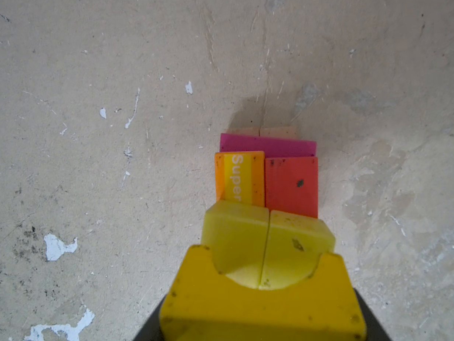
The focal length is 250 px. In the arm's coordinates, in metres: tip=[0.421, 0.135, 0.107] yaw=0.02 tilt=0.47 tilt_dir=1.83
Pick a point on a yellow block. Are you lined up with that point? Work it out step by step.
Yellow block: pixel (287, 336)
Where the gripper would land: (255, 284)
Gap right in the image ≈ 0.013 m
Gap up in the image ≈ 0.007 m, after correcting for the viewing angle (in raw pixels, the point is below the landing spot)
Image right, in the arm's axes = (cos(yaw), sin(yaw)) = (cos(0.02), sin(0.02)) = (1.000, 0.020)
Image up, in the arm's axes = (-sin(yaw), cos(yaw)) = (-0.020, 1.000)
Move = gap right · image right + gap up · image up = 0.013 · (1.000, 0.020) + 0.007 · (-0.020, 1.000) = (0.013, 0.007) m
New position = tip + move = (0.421, 0.135) + (0.013, 0.007) = (0.434, 0.142) m
Distance to move = √(0.013² + 0.007²) = 0.015 m
Lined up (within 0.02 m)? 0.015 < 0.02, so yes
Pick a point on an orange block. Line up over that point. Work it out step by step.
Orange block: pixel (237, 167)
Where the gripper would land: (255, 284)
Gap right in the image ≈ -0.012 m
Gap up in the image ≈ 0.049 m
Image right, in the arm's axes = (cos(yaw), sin(yaw)) = (cos(0.02), sin(0.02)) = (1.000, 0.020)
Image up, in the arm's axes = (-sin(yaw), cos(yaw)) = (-0.020, 1.000)
Move = gap right · image right + gap up · image up = -0.012 · (1.000, 0.020) + 0.049 · (-0.020, 1.000) = (-0.013, 0.049) m
New position = tip + move = (0.421, 0.135) + (-0.013, 0.049) = (0.408, 0.184) m
Distance to move = √((-0.013)² + 0.049²) = 0.051 m
Lined up to begin with (within 0.02 m)? 0.051 ≥ 0.02, so no
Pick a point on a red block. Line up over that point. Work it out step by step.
Red block: pixel (291, 173)
Where the gripper would land: (255, 284)
Gap right in the image ≈ 0.018 m
Gap up in the image ≈ 0.046 m
Image right, in the arm's axes = (cos(yaw), sin(yaw)) = (cos(0.02), sin(0.02)) = (1.000, 0.020)
Image up, in the arm's axes = (-sin(yaw), cos(yaw)) = (-0.020, 1.000)
Move = gap right · image right + gap up · image up = 0.018 · (1.000, 0.020) + 0.046 · (-0.020, 1.000) = (0.017, 0.046) m
New position = tip + move = (0.421, 0.135) + (0.017, 0.046) = (0.438, 0.181) m
Distance to move = √(0.017² + 0.046²) = 0.049 m
Lined up to begin with (within 0.02 m)? 0.049 ≥ 0.02, so no
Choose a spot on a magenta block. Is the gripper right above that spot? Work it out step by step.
Magenta block: pixel (232, 143)
Where the gripper would land: (255, 284)
Gap right in the image ≈ -0.018 m
Gap up in the image ≈ 0.062 m
Image right, in the arm's axes = (cos(yaw), sin(yaw)) = (cos(0.02), sin(0.02)) = (1.000, 0.020)
Image up, in the arm's axes = (-sin(yaw), cos(yaw)) = (-0.020, 1.000)
Move = gap right · image right + gap up · image up = -0.018 · (1.000, 0.020) + 0.062 · (-0.020, 1.000) = (-0.019, 0.062) m
New position = tip + move = (0.421, 0.135) + (-0.019, 0.062) = (0.402, 0.197) m
Distance to move = √((-0.019)² + 0.062²) = 0.065 m
Lined up (within 0.02 m)? 0.065 ≥ 0.02, so no
